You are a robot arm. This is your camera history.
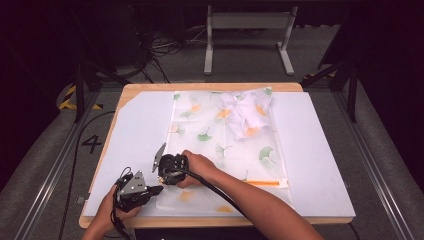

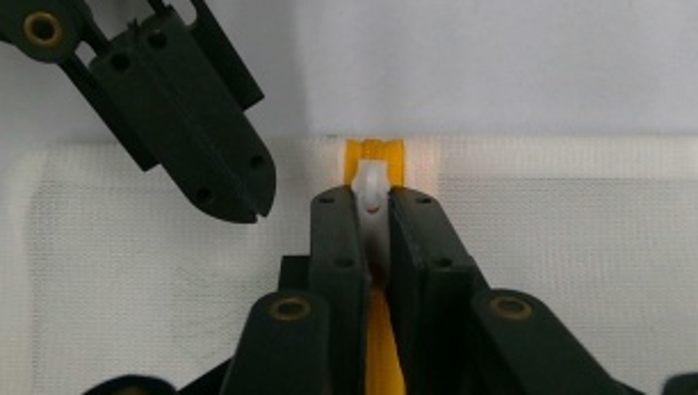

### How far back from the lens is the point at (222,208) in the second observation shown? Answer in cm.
Approximately 9.5 centimeters.

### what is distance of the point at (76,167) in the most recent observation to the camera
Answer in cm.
Approximately 11.7 centimeters.

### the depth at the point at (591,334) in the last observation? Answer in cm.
Approximately 11.4 centimeters.

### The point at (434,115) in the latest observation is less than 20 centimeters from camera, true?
Yes.

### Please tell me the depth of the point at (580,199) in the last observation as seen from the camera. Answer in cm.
Approximately 11.8 centimeters.

